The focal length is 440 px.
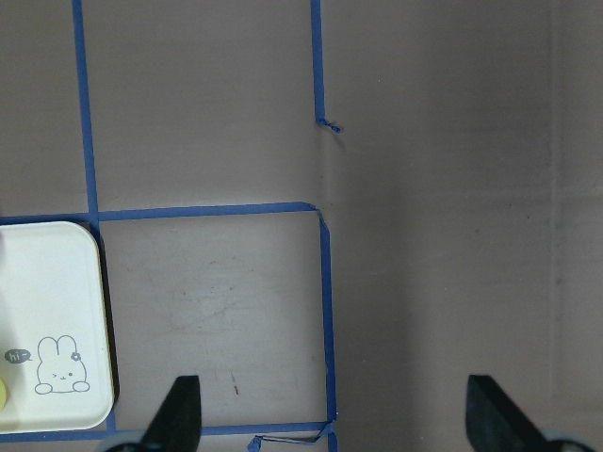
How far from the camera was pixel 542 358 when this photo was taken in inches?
18.44

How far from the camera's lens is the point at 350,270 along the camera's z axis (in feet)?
1.510

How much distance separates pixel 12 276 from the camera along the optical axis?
459 mm

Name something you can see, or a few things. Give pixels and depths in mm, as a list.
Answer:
- bunny drawing (58,366): 467 mm

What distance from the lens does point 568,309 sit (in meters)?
0.464

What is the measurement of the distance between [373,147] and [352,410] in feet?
0.925

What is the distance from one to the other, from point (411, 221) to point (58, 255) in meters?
0.370

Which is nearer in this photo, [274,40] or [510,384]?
[274,40]

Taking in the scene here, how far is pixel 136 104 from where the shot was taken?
0.445m

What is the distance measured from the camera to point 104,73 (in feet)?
1.453

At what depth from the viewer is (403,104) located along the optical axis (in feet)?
1.461

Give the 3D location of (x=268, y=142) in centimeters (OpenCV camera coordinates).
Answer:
(-3.7, -8.8, 44.9)

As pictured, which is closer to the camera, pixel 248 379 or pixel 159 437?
pixel 159 437

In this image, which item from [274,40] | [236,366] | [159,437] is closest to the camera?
[159,437]

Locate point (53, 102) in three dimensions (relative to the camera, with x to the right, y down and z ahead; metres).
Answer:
(-0.256, -0.129, 0.445)

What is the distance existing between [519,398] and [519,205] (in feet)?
0.686

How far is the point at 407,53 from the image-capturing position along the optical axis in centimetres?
44.1

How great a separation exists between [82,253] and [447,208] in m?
0.383
